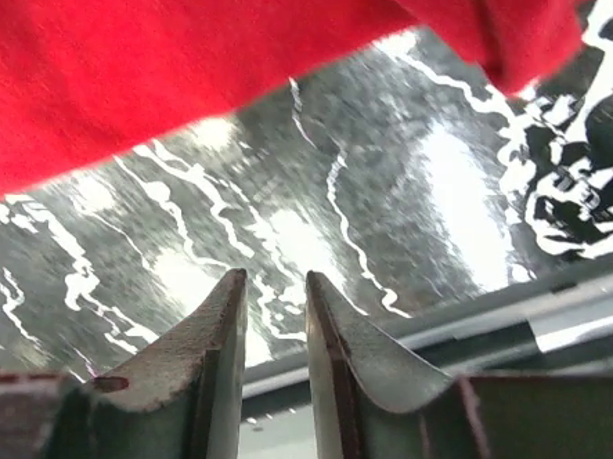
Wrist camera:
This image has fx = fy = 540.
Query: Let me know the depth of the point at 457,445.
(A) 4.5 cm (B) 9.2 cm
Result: A
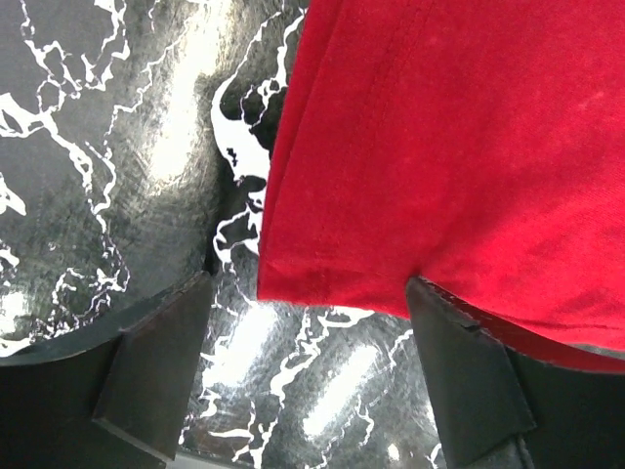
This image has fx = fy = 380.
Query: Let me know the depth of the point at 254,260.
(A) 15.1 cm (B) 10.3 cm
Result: A
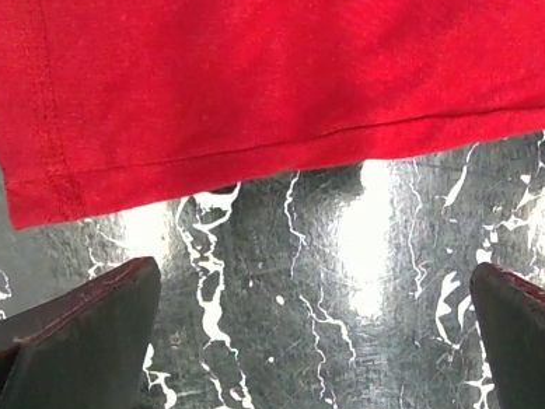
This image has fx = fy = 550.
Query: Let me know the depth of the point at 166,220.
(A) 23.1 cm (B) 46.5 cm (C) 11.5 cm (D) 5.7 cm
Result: A
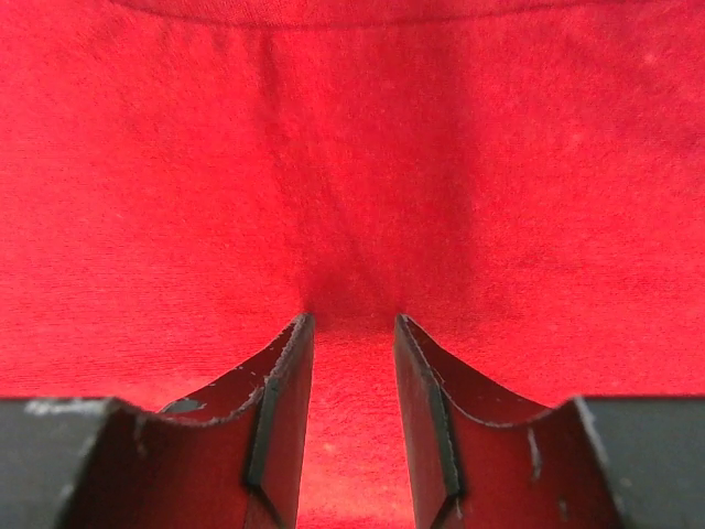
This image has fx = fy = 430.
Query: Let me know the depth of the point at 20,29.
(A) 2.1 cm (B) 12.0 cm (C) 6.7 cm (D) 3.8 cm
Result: B
